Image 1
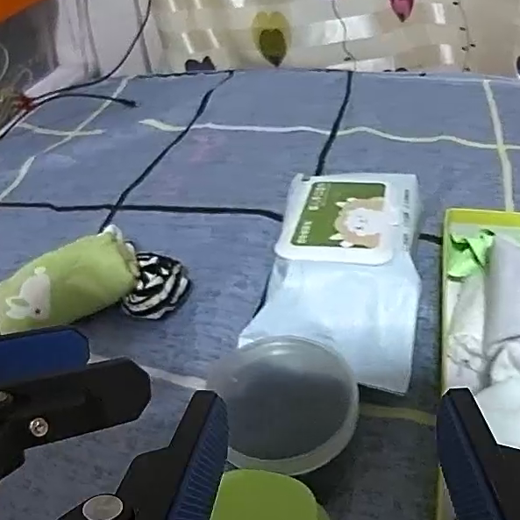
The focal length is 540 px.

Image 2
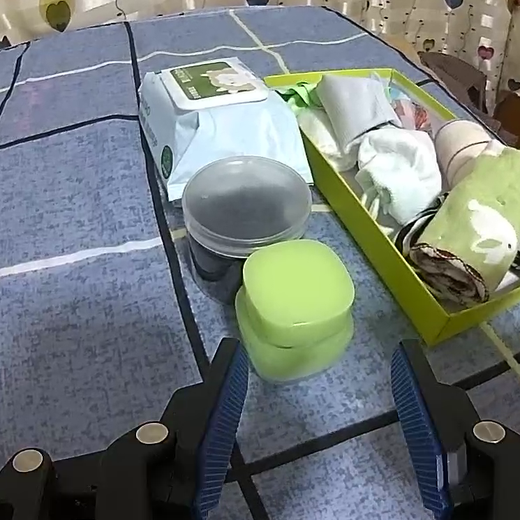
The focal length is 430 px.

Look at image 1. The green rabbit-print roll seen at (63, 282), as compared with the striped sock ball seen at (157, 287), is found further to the left in the image.
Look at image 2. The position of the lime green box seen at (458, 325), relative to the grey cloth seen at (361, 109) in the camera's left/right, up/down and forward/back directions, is 1.9 inches to the right, 5.8 inches down and 2.9 inches back.
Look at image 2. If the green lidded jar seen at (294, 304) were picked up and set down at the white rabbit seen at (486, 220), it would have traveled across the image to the right.
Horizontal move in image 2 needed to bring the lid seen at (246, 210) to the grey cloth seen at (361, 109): right.
